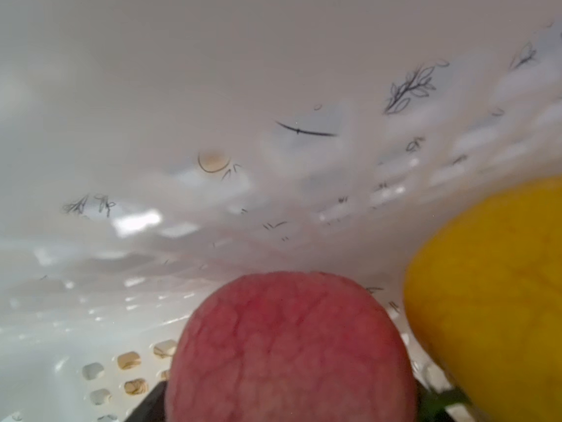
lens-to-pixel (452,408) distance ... 3.2 inches
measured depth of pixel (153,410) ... 3.3 inches
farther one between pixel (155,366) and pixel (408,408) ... pixel (155,366)
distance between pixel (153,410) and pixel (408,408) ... 2.4 inches
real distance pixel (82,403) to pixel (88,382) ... 0.3 inches
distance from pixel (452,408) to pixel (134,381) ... 4.5 inches
